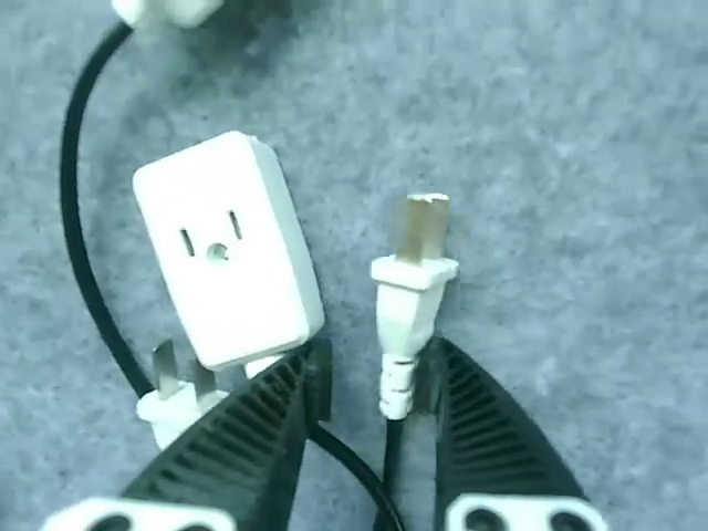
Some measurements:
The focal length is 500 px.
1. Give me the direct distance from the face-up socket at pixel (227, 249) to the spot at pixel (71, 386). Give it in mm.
Best guess: 72 mm.
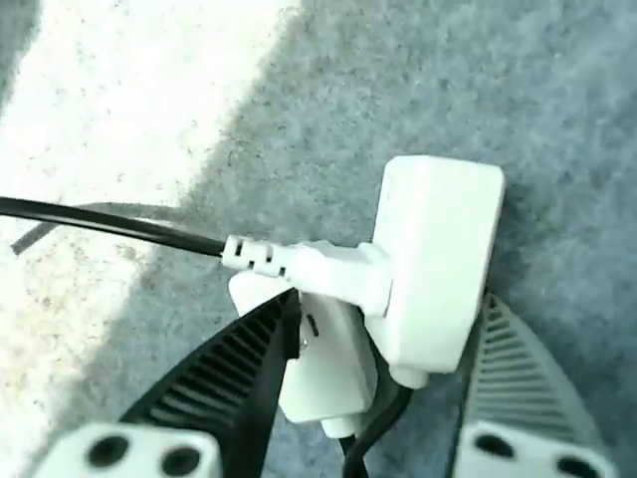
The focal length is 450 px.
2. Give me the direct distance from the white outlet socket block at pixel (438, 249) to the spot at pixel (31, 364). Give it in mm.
Best guess: 167 mm.
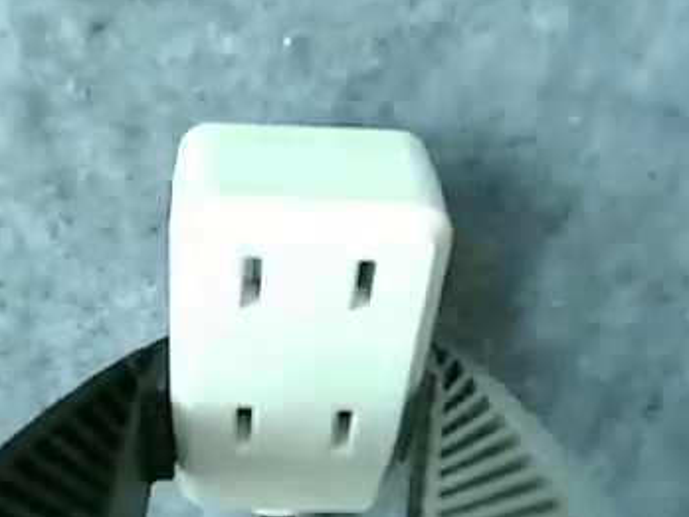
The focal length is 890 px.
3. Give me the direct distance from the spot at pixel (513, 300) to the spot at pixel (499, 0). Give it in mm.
Best guess: 42 mm.
